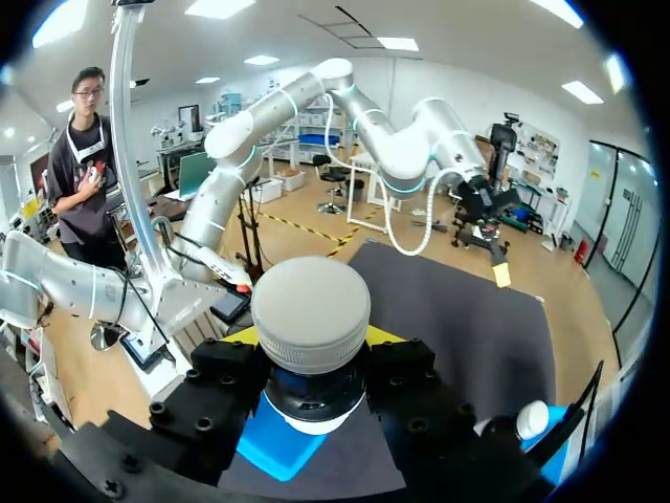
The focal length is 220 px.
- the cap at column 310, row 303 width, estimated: 4.1 cm
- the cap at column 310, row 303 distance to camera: 7.6 cm
